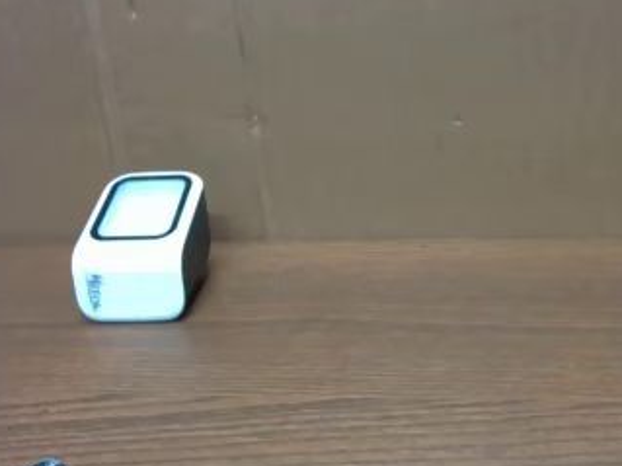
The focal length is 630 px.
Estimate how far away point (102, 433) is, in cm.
39.2
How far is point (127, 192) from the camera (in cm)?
54.9
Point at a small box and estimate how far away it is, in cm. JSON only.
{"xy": [141, 248], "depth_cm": 49.8}
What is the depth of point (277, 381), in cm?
43.5
